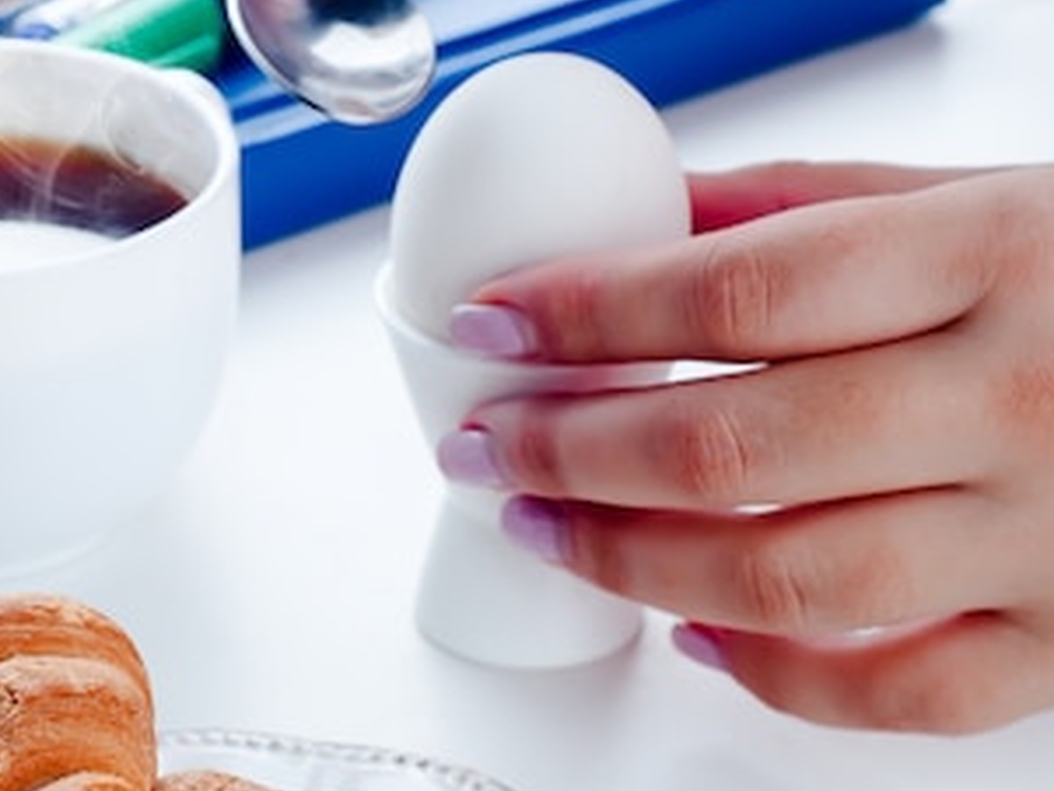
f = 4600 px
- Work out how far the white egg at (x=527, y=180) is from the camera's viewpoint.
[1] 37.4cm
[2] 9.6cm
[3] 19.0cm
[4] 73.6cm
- 4
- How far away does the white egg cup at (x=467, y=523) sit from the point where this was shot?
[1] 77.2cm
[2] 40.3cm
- 1
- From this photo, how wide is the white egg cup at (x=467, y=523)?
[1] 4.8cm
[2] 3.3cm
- 1
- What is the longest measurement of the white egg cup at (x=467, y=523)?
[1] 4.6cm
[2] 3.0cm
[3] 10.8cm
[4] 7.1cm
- 4
